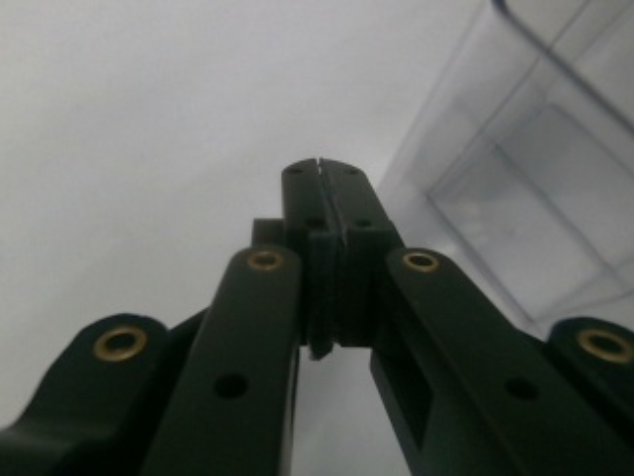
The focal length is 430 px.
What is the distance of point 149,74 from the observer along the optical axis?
6.54 inches

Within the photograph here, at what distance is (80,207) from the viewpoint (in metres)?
0.141

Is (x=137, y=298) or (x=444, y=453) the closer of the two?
(x=444, y=453)

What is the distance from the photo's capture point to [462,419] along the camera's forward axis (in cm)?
5.6

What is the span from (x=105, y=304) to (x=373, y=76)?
0.137 m

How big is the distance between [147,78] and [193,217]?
64mm

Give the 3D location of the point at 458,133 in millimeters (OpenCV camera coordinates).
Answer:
(57, -42, 178)

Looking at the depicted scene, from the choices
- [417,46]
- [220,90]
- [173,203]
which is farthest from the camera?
[417,46]

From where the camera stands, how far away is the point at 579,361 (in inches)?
2.51

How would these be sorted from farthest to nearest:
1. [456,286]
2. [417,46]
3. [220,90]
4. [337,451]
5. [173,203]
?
[417,46] → [220,90] → [173,203] → [337,451] → [456,286]

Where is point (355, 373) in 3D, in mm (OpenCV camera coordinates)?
(12, 42, 134)

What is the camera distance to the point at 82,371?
56 mm

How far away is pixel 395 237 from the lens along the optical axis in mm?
89

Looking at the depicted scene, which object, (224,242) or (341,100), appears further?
(341,100)

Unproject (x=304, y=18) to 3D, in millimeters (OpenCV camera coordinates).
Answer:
(-6, -98, 190)

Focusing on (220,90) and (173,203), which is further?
(220,90)

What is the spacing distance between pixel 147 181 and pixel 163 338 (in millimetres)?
99

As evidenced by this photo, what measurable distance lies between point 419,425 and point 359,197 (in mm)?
50

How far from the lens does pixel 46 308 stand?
0.416 ft

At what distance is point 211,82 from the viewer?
16.9 cm

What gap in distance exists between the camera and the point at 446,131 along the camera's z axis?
17.7 cm

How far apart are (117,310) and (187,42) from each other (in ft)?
0.374

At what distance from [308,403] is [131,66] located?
14.4cm
